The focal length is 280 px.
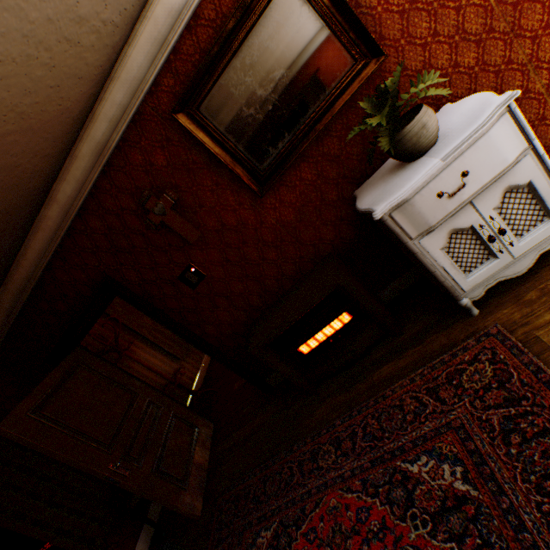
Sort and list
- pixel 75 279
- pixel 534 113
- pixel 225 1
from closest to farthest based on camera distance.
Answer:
1. pixel 225 1
2. pixel 534 113
3. pixel 75 279

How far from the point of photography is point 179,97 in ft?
7.07

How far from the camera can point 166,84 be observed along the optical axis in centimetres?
217

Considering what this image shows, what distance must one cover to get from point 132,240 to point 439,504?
10.3ft

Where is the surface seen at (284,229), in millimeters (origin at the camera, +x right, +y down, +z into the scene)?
(92, -446, 2683)

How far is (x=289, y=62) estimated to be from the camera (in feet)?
6.77

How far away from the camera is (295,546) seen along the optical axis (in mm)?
2059

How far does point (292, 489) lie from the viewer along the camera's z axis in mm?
2391

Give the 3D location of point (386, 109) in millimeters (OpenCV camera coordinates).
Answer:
(633, -936, 1558)

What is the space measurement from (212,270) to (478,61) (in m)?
2.81

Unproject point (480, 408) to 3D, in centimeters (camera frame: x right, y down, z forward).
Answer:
(127, 82, 170)

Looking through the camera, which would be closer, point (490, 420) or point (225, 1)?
point (490, 420)

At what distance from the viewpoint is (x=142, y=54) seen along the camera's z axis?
203 centimetres

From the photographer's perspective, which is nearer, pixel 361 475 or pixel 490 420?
pixel 490 420

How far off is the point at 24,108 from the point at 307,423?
3296 mm

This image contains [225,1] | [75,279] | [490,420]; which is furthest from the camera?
[75,279]

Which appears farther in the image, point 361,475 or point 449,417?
point 361,475

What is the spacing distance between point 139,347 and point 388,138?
214 inches

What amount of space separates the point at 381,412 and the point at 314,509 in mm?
895

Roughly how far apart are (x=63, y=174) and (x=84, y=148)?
1.04ft

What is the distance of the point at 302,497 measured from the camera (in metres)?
2.25

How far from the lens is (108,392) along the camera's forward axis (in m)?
3.45

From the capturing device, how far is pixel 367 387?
2.50 meters
